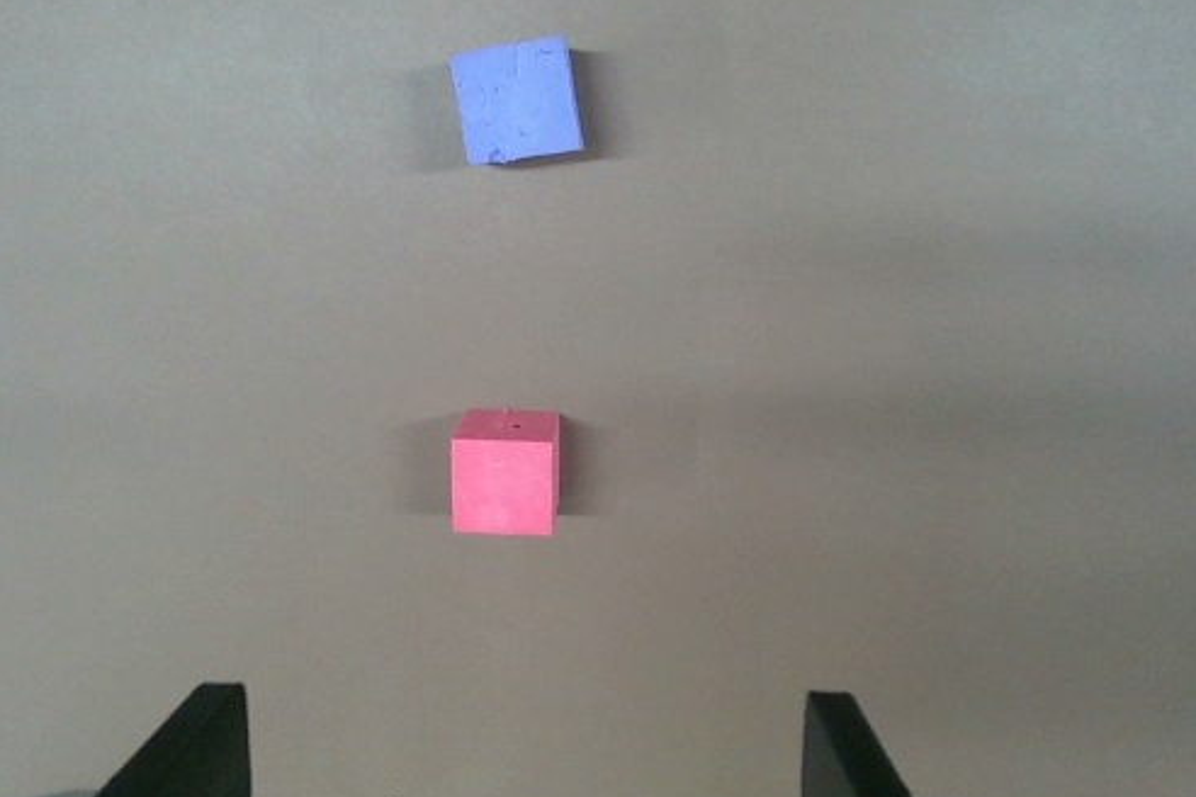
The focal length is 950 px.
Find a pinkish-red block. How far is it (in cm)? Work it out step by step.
Pixel: (506, 450)
Edge pixels: (506, 409), (506, 533)
Size in the image = 533 - 409 = 124 px
Physical size ≈ 7.8 cm
Distance from the camera = focal length * physical size / size in the image = 950 * 7.8 / 124 = 59.8 cm
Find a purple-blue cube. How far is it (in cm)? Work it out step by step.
Pixel: (516, 98)
Edge pixels: (460, 110), (575, 92)
Size in the image = sqrt((575 - 460)^2 + (110 - 92)^2) = 116 px
Physical size ≈ 6.2 cm
Distance from the camera = focal length * physical size / size in the image = 950 * 6.2 / 116 = 50.8 cm
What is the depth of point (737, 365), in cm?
59.2
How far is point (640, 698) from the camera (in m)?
0.65
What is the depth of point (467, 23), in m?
0.55
